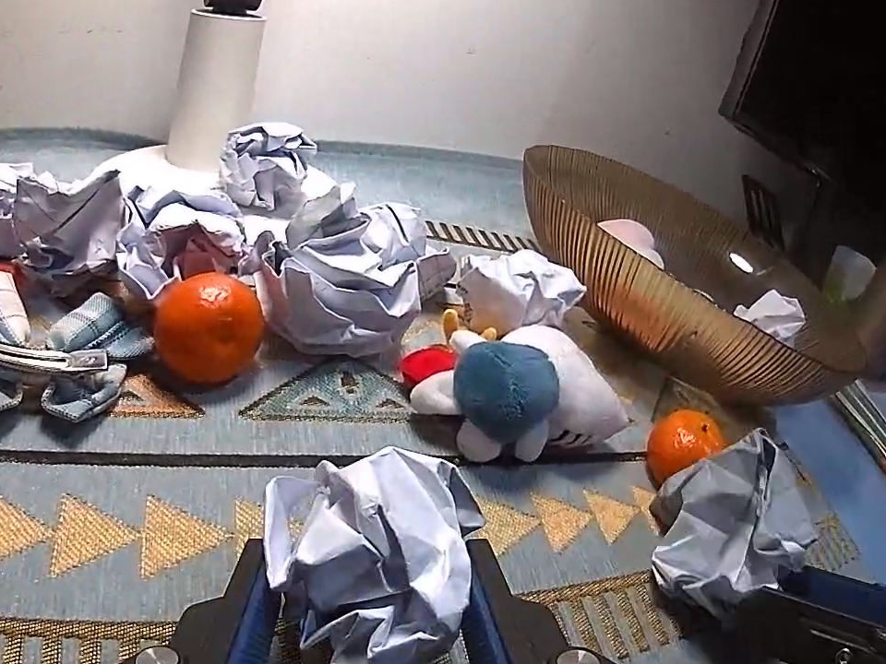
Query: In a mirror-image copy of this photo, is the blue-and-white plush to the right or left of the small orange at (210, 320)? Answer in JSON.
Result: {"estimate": "left"}
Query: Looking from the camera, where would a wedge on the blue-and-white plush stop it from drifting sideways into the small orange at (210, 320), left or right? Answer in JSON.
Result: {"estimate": "left"}
